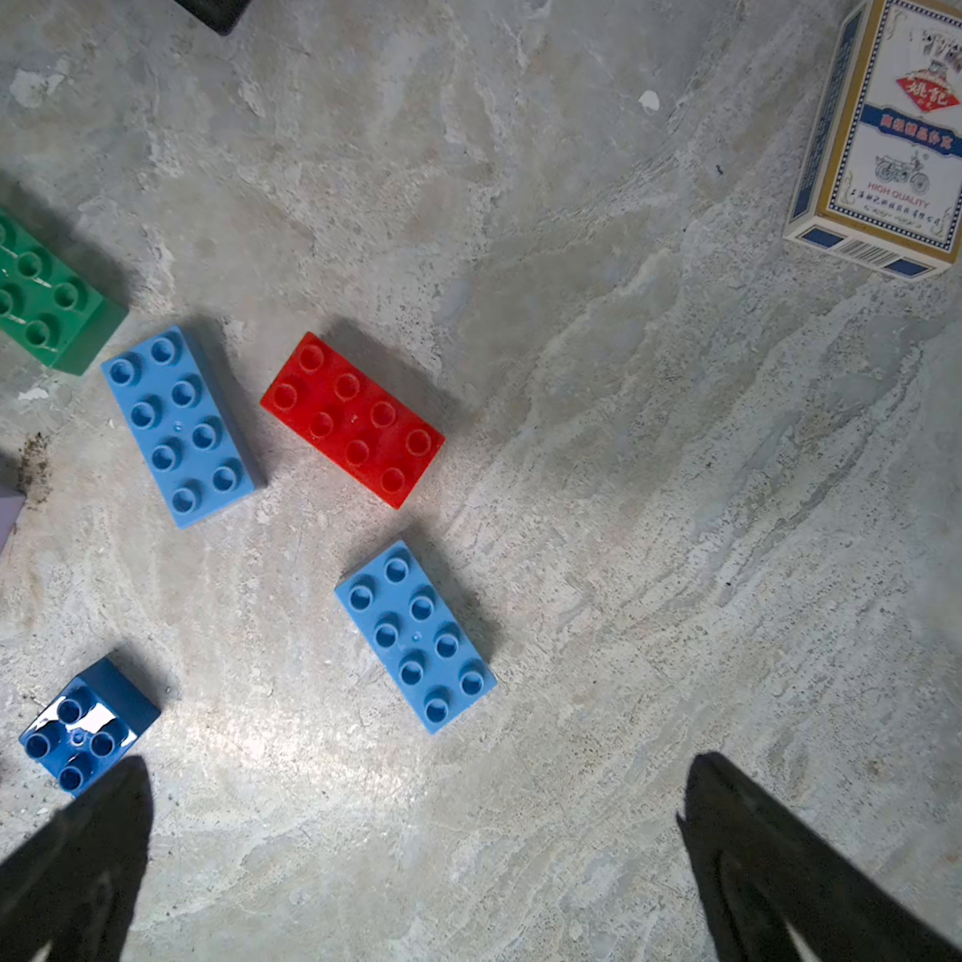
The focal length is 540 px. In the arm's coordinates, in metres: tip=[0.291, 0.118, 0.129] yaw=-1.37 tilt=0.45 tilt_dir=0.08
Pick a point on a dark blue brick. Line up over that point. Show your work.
Dark blue brick: pixel (87, 733)
Going straight down, the gripper lands at: (398, 618)
Offset right in the image ≈ -0.113 m
Offset up in the image ≈ -0.040 m
Image right, in the arm's axes = (cos(yaw), sin(yaw)) = (cos(-1.37), sin(-1.37)) = (0.199, -0.980)
Image up, in the arm's axes = (-sin(yaw), cos(yaw)) = (0.980, 0.199)
Move = offset right × image right + offset up × image up = -0.113 × (0.199, -0.980) + (-0.040) × (0.980, 0.199) = (-0.062, 0.103) m
Goal = tip + move = (0.291, 0.118) + (-0.062, 0.103) = (0.229, 0.221) m
Length of the move = √((-0.062)² + 0.103²) = 0.120 m
Lined up to begin with (within 0.02 m)? 0.120 ≥ 0.02, so no
